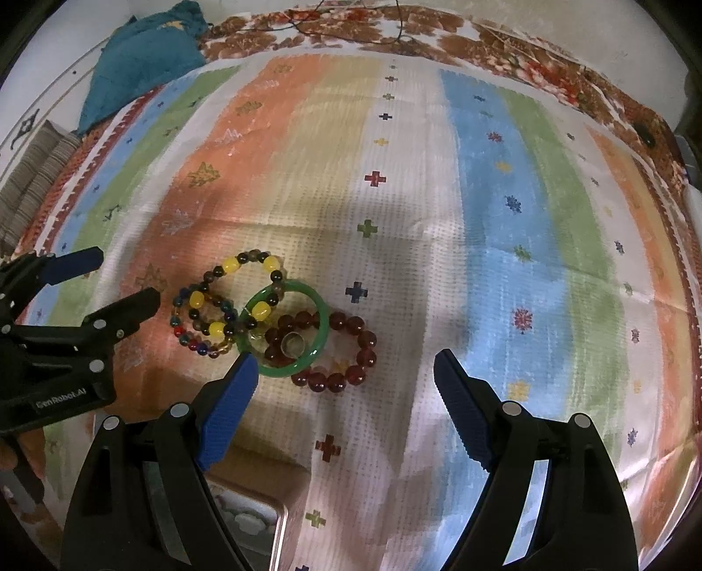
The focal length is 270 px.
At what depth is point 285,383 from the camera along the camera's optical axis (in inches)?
6.97

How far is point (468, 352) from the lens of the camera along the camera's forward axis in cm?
17.8

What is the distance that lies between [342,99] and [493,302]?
12.19 inches

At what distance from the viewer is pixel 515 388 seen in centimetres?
16.7

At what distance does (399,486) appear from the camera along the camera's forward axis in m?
0.142

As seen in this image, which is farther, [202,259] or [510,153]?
[510,153]

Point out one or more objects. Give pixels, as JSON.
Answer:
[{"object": "teal cushion", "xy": [141, 57]}, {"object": "multicolour bead bracelet", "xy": [188, 340]}, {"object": "striped folded cloth", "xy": [30, 176]}, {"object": "dark red bead bracelet", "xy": [351, 373]}, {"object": "green bangle", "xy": [322, 325]}, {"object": "small metal ring", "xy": [293, 343]}]

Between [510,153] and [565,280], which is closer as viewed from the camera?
[565,280]

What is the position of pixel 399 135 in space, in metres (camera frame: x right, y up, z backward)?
(0.054, 0.169, -0.265)

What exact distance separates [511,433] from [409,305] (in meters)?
0.135

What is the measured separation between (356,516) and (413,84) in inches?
19.93

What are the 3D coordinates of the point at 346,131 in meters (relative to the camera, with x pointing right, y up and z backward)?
(-0.004, 0.177, -0.271)

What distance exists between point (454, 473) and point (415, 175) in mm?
255

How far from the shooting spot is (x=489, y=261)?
20.3 centimetres

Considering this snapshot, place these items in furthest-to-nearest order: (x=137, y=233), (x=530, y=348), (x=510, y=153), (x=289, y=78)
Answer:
(x=289, y=78)
(x=510, y=153)
(x=137, y=233)
(x=530, y=348)

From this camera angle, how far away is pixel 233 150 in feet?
0.876

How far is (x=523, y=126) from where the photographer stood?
0.290m

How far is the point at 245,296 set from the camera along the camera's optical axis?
0.204 m
